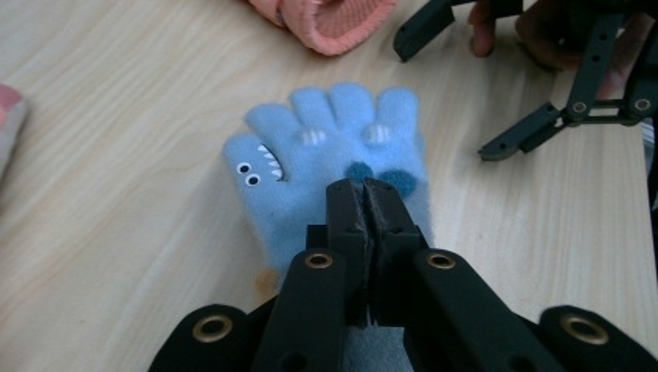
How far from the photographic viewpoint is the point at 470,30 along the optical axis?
247mm

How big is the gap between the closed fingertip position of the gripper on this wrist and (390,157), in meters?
0.04

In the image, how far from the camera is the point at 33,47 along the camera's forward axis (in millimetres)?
186

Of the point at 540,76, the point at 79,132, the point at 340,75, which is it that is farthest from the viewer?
the point at 540,76

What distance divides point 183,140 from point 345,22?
0.12 meters

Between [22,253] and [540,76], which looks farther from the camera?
[540,76]

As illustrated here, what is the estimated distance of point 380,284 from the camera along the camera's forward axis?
0.268 ft

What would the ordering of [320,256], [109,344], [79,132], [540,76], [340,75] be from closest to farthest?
[320,256] → [109,344] → [79,132] → [340,75] → [540,76]

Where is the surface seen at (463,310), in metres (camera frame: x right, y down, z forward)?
(0.023, 0.022, 0.058)

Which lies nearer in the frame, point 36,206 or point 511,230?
point 36,206

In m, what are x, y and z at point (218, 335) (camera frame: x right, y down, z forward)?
(-0.019, 0.025, 0.056)

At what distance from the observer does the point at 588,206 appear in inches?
7.43

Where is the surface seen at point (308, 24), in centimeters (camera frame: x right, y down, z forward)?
(-1.1, -8.7, 17.9)

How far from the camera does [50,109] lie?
17.0cm

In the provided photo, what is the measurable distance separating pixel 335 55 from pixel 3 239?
0.19 metres

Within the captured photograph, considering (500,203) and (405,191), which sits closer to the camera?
(405,191)

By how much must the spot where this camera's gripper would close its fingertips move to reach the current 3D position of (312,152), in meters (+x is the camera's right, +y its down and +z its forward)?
(-0.016, -0.021, 0.027)

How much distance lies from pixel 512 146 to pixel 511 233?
4.5 cm

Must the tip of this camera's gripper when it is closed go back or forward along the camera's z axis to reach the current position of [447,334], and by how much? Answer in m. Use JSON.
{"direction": "back", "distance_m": 0.056}

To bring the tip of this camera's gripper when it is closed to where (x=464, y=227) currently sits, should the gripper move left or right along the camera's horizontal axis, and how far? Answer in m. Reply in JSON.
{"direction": "right", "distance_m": 0.060}

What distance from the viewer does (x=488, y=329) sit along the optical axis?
0.176ft

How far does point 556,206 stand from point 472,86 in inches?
3.57

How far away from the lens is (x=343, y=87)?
16.6 cm

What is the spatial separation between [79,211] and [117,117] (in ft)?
0.17

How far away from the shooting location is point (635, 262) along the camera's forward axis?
176 millimetres

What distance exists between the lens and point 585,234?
180mm
